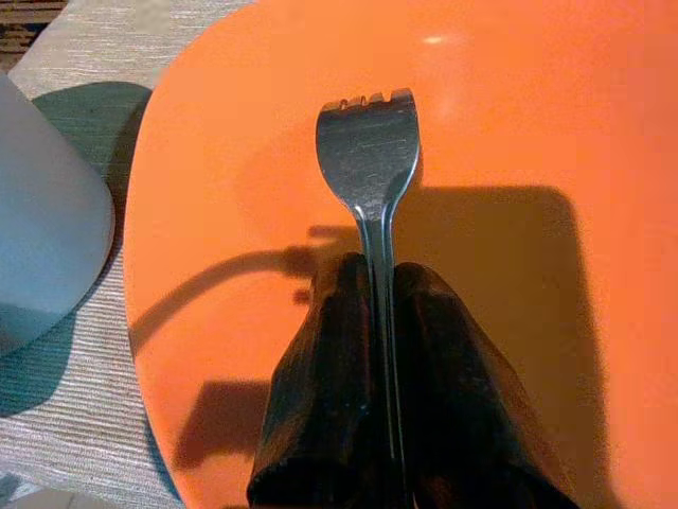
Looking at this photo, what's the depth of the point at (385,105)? 12cm
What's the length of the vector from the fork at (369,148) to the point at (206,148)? 6cm
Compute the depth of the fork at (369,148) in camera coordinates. 11cm
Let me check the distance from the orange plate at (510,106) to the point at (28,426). 18cm
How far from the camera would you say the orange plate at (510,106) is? 14cm
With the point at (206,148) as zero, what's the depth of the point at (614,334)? -3cm
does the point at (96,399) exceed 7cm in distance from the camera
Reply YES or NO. YES
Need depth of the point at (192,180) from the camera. 13cm
